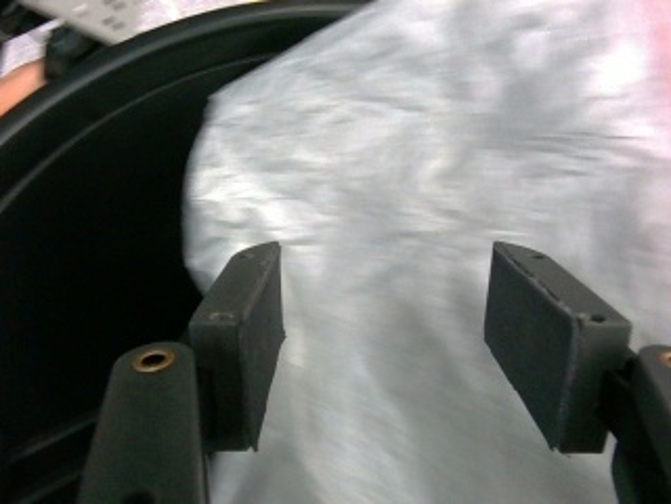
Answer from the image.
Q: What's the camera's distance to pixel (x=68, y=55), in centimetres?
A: 35.4 centimetres.
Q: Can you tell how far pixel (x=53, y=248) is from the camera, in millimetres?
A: 161 millimetres.
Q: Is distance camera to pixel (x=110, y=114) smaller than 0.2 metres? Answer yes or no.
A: Yes.
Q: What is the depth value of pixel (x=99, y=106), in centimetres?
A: 15.3 centimetres.
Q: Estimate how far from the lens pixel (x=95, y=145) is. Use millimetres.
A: 159 millimetres.
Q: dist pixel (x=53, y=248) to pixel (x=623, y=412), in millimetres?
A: 172 millimetres.
